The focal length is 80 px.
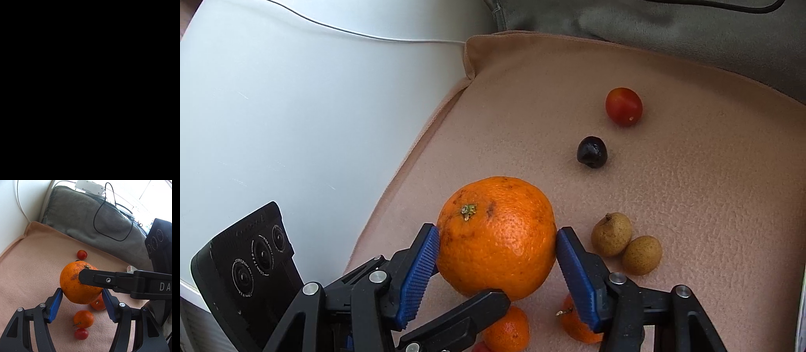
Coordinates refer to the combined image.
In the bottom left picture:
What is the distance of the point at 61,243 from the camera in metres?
0.270

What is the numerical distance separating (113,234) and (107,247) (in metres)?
0.059

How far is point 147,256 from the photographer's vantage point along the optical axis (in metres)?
0.350

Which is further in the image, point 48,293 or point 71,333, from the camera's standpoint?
point 48,293

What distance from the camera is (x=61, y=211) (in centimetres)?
24.3

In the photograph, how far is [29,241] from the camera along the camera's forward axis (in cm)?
20.9

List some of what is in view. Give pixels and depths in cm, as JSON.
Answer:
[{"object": "pink cloth", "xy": [24, 272], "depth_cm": 14.5}, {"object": "red cherry tomato", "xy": [81, 333], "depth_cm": 10.5}, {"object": "grey cushion", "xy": [83, 219], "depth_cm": 26.3}, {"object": "large orange", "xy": [78, 282], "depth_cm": 10.5}]

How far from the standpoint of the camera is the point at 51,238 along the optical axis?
0.265 meters

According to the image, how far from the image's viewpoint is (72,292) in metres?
0.106

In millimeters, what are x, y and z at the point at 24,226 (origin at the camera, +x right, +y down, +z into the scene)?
(-202, -134, 187)

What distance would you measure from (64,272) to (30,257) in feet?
0.441

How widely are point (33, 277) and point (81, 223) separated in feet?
0.802

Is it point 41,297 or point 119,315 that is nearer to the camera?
point 119,315

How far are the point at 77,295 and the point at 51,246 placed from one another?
0.645ft

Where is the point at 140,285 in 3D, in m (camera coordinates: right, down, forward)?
(0.037, 0.013, 0.045)

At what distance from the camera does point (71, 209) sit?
238mm

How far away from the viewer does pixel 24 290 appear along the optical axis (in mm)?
122

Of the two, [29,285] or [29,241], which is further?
[29,241]
